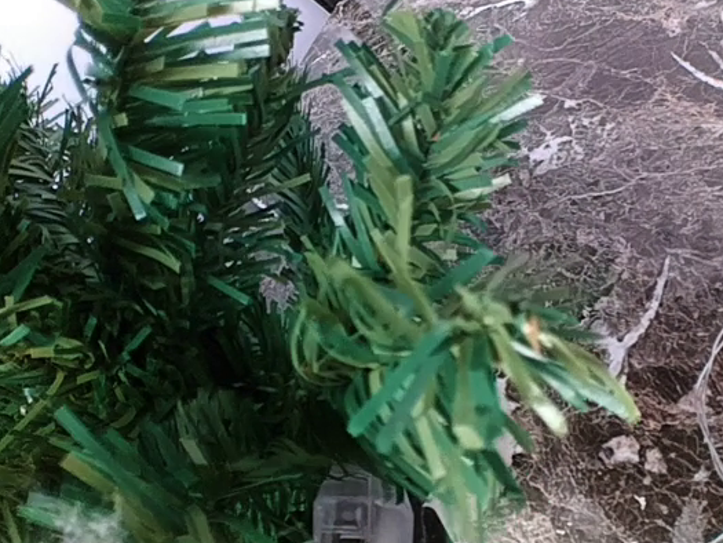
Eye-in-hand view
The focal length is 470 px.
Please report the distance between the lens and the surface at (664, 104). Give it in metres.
Around 0.197 metres.

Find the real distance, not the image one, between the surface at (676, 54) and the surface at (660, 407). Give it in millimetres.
~186 millimetres

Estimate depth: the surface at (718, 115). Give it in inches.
6.8 inches.

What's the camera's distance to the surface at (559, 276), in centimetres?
The camera is 20.9 centimetres from the surface at (559, 276).

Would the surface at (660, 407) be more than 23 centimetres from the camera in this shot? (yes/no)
no

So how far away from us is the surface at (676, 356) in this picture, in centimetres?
Depth: 15.6 centimetres.

